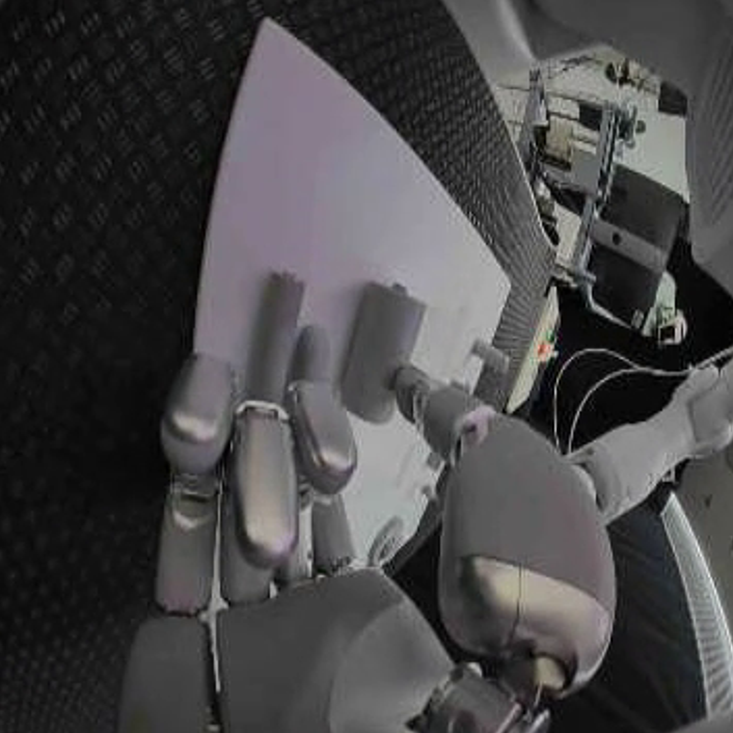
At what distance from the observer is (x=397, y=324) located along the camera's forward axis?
5.46 inches

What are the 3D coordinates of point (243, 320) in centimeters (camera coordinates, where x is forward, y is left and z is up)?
(10.9, 5.0, 1.6)

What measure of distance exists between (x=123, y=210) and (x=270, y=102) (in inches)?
2.38

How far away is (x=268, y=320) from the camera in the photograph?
10.7 centimetres

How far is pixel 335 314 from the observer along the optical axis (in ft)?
0.471

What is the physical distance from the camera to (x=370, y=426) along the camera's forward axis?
8.25 inches

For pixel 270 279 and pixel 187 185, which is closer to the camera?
pixel 187 185

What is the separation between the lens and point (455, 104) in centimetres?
16.4

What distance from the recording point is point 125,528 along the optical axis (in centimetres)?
9.0

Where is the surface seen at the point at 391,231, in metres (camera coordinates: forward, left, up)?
(0.155, -0.014, 0.062)

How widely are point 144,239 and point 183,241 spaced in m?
0.014

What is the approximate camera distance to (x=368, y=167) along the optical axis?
12.9 cm

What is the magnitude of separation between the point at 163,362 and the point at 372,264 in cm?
11.0

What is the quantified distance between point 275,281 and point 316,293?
0.027 meters

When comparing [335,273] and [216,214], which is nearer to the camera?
[216,214]

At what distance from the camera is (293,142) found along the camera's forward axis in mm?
99

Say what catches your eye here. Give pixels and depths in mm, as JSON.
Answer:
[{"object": "block", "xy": [381, 339], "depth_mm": 142}]

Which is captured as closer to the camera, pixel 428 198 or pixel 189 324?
pixel 189 324
